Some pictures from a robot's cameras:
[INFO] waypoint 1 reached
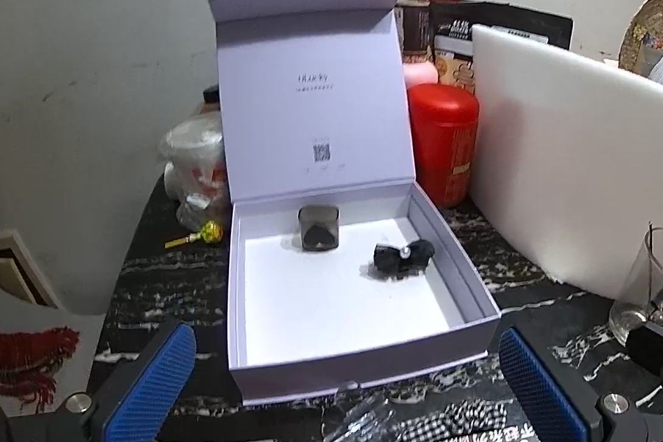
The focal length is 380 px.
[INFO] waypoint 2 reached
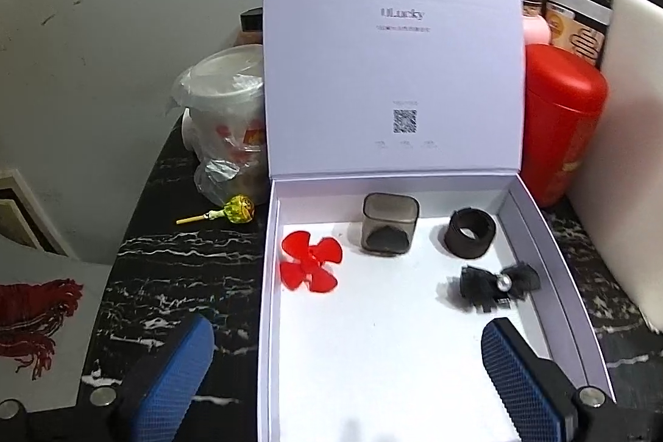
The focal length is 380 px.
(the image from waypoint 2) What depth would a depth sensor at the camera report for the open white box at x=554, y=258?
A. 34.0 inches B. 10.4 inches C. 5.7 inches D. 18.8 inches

B. 10.4 inches

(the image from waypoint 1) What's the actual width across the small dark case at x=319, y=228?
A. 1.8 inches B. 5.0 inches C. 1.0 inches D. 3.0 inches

A. 1.8 inches

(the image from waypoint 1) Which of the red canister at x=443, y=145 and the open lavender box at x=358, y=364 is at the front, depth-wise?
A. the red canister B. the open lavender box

B. the open lavender box

